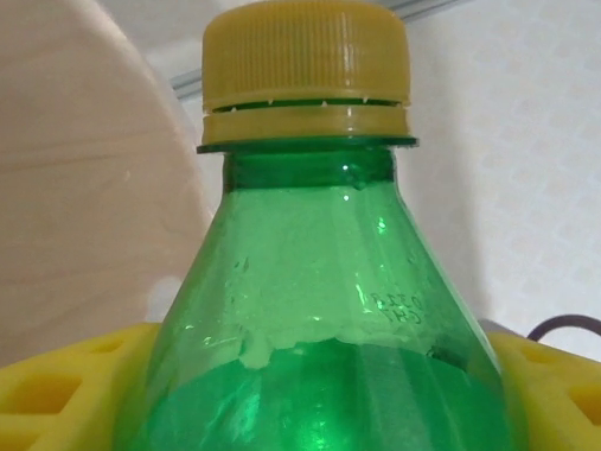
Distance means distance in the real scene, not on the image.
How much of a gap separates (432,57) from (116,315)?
606mm

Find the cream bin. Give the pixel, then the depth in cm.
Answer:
(46, 163), 36.2 cm

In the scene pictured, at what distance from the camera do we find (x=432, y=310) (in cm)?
6.8

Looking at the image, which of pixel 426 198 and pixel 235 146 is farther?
pixel 426 198

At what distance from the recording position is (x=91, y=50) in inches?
12.04

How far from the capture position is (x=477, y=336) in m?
0.072

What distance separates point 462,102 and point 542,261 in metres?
0.269

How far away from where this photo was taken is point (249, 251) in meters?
0.069

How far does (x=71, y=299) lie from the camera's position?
367 mm

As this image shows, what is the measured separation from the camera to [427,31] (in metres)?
0.723

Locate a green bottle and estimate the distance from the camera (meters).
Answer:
(314, 281), 0.065 meters

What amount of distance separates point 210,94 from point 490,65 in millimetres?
730

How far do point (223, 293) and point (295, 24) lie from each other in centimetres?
4.1

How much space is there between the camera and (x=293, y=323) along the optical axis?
0.063 m

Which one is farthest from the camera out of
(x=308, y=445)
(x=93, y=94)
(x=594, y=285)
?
(x=594, y=285)

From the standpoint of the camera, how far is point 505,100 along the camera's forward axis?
2.269 feet

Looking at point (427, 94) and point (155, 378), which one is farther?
point (427, 94)

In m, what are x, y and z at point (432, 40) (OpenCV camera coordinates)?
(0.210, -0.294, 0.721)

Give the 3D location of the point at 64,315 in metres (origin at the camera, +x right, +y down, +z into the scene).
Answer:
(-0.182, 0.069, 0.365)
